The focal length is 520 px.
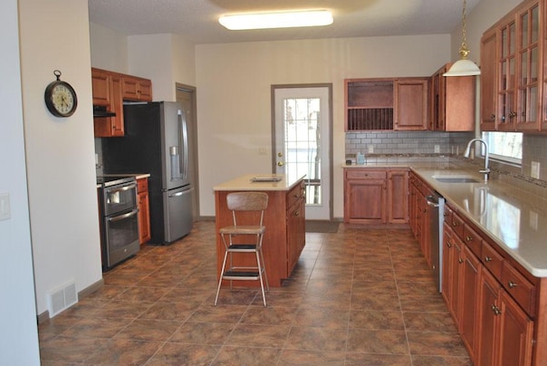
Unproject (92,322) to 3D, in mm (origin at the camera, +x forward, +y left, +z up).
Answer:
(3922, 1374, -1065)

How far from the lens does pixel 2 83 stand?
2.29m

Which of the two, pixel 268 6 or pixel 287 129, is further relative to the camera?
pixel 287 129

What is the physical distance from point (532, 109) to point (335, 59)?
4.92 metres

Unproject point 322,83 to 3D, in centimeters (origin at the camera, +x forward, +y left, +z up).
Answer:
(785, -75, 151)

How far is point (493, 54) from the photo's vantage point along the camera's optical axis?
13.1ft

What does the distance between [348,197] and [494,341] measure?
5008 mm

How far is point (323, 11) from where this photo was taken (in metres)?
5.70

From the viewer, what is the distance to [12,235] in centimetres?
234

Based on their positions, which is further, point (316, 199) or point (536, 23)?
point (316, 199)

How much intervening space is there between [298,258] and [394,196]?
7.67ft

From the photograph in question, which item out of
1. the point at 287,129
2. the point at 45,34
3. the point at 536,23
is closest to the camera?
the point at 536,23

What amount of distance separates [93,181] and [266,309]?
1.99m

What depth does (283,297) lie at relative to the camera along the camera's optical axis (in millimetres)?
4438

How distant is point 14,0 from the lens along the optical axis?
2.34 m

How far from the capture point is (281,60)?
26.0 ft

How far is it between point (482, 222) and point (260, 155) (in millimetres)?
5539

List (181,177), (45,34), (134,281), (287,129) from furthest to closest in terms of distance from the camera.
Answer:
(287,129)
(181,177)
(134,281)
(45,34)

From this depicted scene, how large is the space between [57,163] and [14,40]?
2.02 m

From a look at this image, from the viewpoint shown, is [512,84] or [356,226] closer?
[512,84]

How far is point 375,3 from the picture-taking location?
5.70m

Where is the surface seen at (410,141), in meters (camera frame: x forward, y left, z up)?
(7.76, -2.07, 0.62)

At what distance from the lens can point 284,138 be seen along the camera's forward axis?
8067 millimetres
